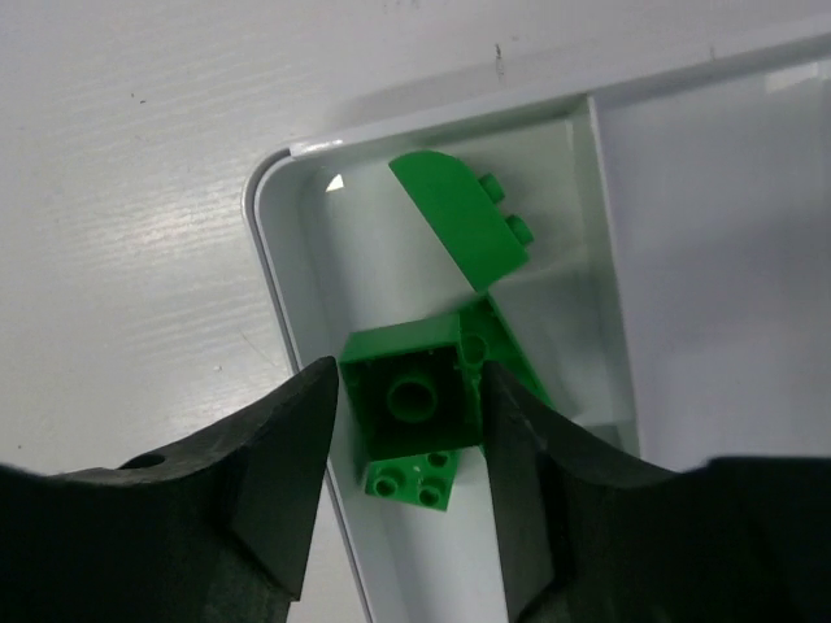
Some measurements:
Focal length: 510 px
[INFO] forward distance from the gripper tips along the gripper's axis to the white tray at (670, 299): 3.9 centimetres
[INFO] camera depth of the dark green lego at (486, 240): 15.3 centimetres
[INFO] the dark green lego at (486, 240) horizontal side vs hand: right
[INFO] L/R of the white tray at (670, 299) w.r.t. gripper: right
